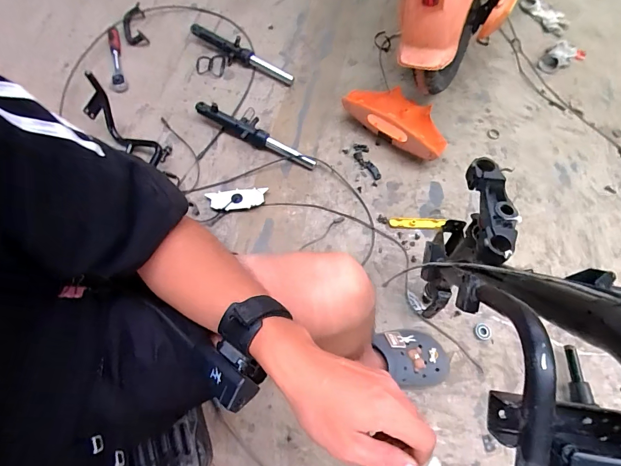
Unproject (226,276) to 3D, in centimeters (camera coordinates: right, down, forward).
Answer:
(-8.0, 4.1, 33.7)

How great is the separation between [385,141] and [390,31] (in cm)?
39.2

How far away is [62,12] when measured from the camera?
1.02 m

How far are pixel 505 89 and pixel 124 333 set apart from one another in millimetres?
1154

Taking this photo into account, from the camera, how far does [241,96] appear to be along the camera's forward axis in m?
0.97

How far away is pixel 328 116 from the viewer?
3.168 feet

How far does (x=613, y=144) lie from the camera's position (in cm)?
100.5

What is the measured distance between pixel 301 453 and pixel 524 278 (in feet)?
1.74

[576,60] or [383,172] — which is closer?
[383,172]

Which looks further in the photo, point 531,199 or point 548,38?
point 548,38

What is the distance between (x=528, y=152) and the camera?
98.4 centimetres

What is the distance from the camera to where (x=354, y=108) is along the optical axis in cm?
89.8

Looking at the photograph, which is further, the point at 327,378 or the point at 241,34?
the point at 241,34

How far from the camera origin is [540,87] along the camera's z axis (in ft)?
3.48

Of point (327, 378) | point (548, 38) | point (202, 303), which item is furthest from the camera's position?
point (548, 38)

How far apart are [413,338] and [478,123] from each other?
0.65 metres

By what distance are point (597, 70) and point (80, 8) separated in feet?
5.02

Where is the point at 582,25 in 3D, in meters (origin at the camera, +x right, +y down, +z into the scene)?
(0.894, -0.684, 1.151)

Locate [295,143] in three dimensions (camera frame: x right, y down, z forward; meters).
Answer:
(-0.041, -0.239, 0.942)

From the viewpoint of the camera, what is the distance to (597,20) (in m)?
1.16

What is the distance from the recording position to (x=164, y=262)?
13.44 inches

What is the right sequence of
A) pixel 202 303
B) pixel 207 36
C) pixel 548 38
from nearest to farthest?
pixel 202 303 → pixel 207 36 → pixel 548 38

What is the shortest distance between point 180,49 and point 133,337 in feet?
2.96
